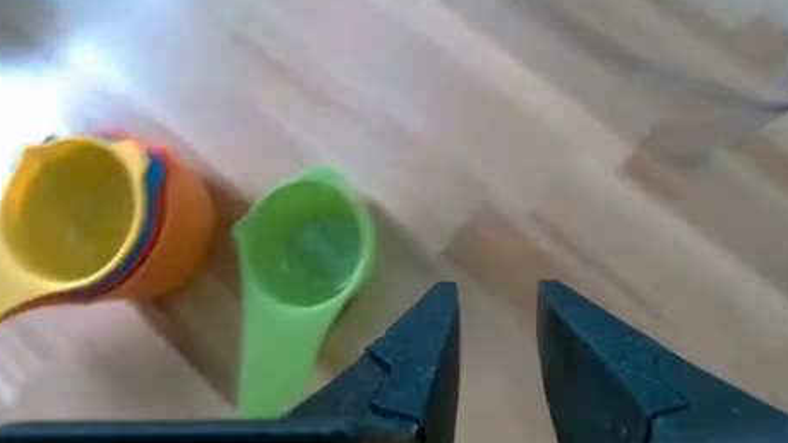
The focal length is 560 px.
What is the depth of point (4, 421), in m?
0.31
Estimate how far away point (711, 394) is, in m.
0.06
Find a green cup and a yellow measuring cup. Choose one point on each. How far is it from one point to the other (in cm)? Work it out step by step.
Green cup: at (305, 233), depth ≈ 30.0 cm
Yellow measuring cup: at (57, 238), depth ≈ 27.6 cm
Offset across the image ≈ 11.9 cm
Depth offset = 30.0 − 27.6 = 2.4 cm
Total distance = √(offset across the image² + depth offset²) = √(11.9² + 2.4²) = 12.1 cm
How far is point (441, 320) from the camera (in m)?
0.09
